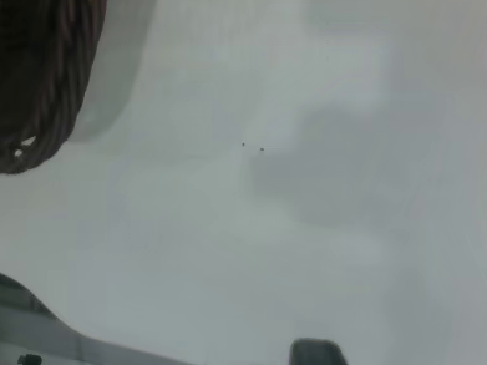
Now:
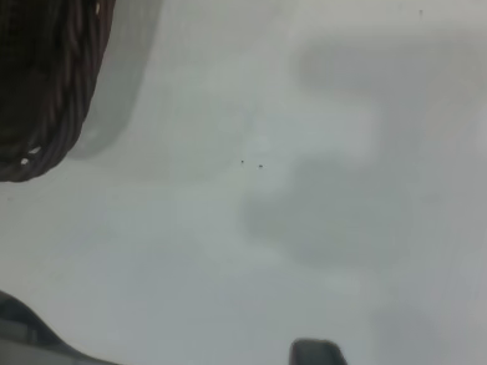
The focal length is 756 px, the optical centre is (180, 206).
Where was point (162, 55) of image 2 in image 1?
[160, 34]
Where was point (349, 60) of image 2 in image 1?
[353, 39]
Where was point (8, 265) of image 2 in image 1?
[5, 248]
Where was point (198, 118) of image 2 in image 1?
[197, 100]
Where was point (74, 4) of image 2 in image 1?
out of view
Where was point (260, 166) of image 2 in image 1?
[261, 148]
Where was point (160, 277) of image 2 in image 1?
[159, 260]
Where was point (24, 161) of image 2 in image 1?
[17, 152]
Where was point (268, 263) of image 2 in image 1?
[268, 246]
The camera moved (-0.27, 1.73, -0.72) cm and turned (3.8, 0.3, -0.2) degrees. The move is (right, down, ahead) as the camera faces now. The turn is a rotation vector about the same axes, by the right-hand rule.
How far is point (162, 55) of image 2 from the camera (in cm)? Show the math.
In image 1: (160, 34)
Lens distortion: small
Without the rotation = (160, 34) rotated by (-3.8, -0.3, 0.2) degrees = (157, 86)
Parallax in y = 86 - 55 = 31 px
Pixels from centre = 86 - 206 = -120 px
Depth = (focal length * move down - pixels from centre * move ahead) / parallax = (756 * 1.73 - (-120) * (-0.72)) / 31 = (1307.88 - 86.4) / 31 = 1221.48 / 31 = 39.4 cm
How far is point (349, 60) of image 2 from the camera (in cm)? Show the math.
In image 1: (353, 39)
Lens distortion: small
Without the rotation = (353, 39) rotated by (-3.8, -0.3, 0.2) degrees = (347, 92)
Parallax in y = 92 - 60 = 32 px
Pixels from centre = 92 - 206 = -114 px
Depth = (focal length * move down - pixels from centre * move ahead) / parallax = (756 * 1.73 - (-114) * (-0.72)) / 32 = (1307.88 - 82.08) / 32 = 1225.8 / 32 = 38.3 cm
